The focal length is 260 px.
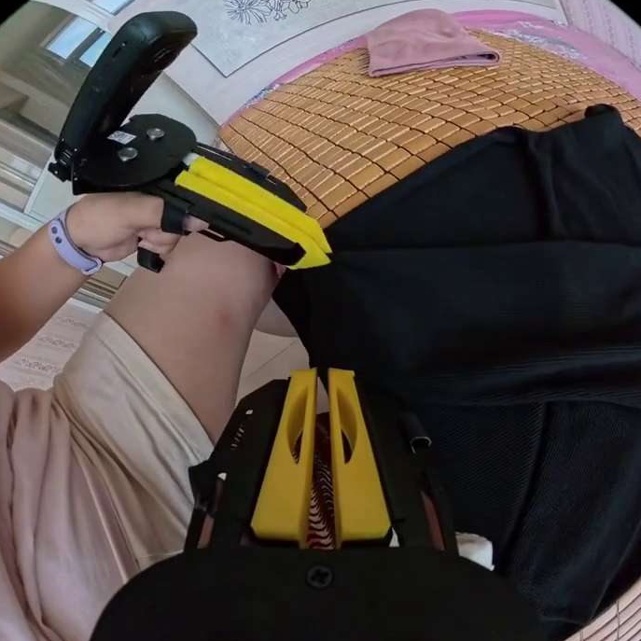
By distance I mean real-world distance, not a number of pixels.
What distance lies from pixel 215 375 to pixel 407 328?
19.8cm

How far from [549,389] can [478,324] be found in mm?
60

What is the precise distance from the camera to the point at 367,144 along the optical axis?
289 mm

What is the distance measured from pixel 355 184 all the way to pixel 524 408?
254mm

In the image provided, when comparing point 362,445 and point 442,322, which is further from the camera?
point 442,322

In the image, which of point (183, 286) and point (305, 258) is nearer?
point (305, 258)

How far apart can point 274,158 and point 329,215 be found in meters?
0.201

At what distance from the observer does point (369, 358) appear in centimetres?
18.4

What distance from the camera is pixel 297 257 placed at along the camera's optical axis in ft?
0.527

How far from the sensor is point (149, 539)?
0.454 feet

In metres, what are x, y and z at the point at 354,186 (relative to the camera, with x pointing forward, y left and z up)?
(0.265, -0.035, 0.145)

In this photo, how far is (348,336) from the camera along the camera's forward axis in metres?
0.203

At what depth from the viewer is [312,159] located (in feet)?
1.072

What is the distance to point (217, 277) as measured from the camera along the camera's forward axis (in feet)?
0.901

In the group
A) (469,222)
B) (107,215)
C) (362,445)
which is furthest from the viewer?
(469,222)

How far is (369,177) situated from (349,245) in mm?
97

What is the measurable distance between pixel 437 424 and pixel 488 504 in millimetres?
59

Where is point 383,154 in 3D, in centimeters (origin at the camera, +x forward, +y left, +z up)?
(26.6, -7.0, 19.1)

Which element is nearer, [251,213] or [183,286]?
[251,213]

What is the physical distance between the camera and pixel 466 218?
18.5 cm

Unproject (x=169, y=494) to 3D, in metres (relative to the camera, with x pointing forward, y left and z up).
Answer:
(0.178, 0.141, -0.151)

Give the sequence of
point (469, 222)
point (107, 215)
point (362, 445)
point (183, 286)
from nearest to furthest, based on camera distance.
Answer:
point (362, 445) < point (107, 215) < point (469, 222) < point (183, 286)

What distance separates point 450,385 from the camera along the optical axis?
14.1cm
